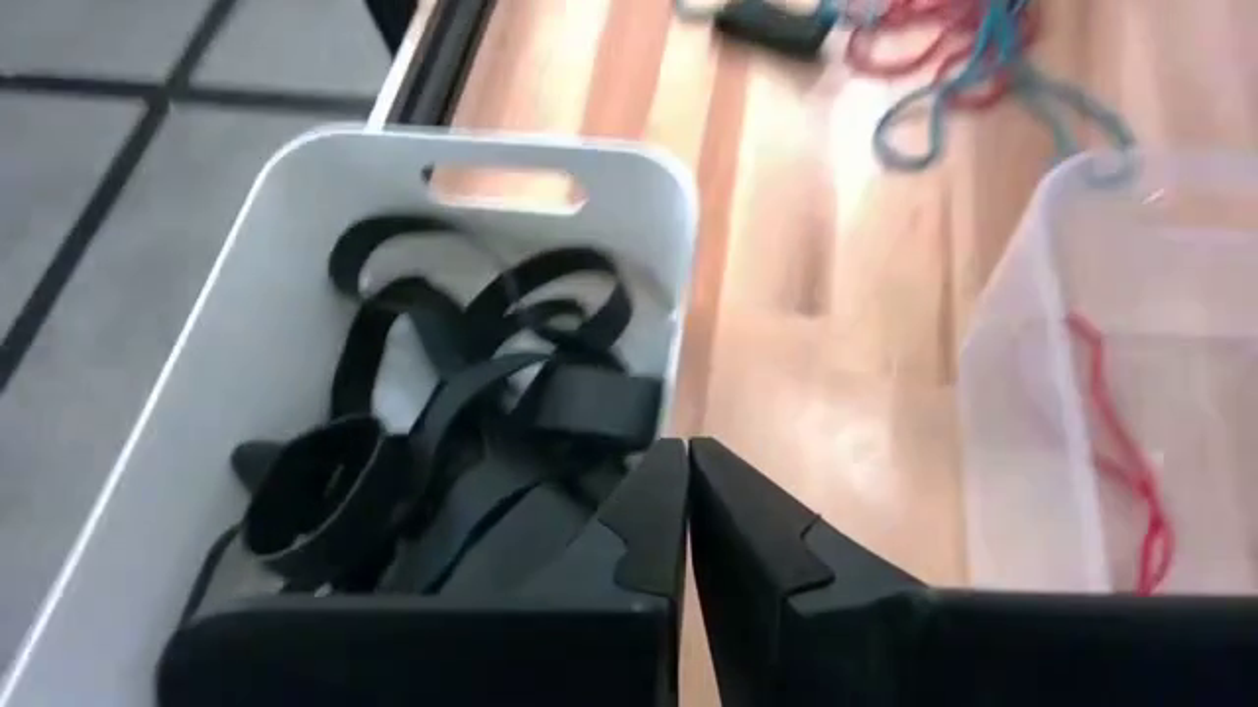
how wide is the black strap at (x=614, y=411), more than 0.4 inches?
yep
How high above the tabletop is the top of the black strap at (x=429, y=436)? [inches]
2.1 inches
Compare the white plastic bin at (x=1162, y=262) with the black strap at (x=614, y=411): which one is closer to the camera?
the black strap
